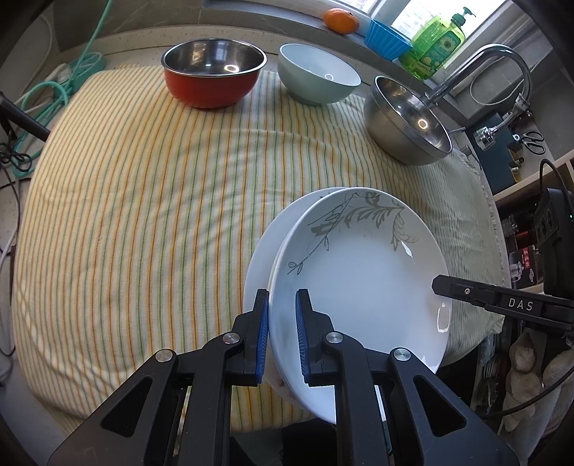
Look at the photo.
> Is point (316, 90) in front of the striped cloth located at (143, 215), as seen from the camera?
no
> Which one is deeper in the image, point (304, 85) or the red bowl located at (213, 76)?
Point (304, 85) lies farther out.
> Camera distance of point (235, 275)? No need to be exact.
7 inches, roughly.
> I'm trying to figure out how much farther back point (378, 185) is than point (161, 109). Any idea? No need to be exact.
Roughly 2 inches.
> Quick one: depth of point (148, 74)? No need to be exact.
8 inches or so.
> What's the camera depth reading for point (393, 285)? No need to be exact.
The depth is 7 inches.
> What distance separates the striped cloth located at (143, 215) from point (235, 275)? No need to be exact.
It's about 4 inches.
